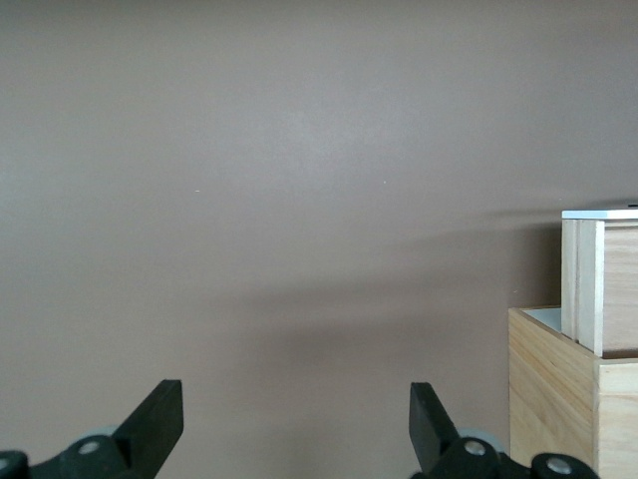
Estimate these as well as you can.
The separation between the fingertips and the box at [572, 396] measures 0.401 m.
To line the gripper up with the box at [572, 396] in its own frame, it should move 0.287 m right and 0.129 m down.
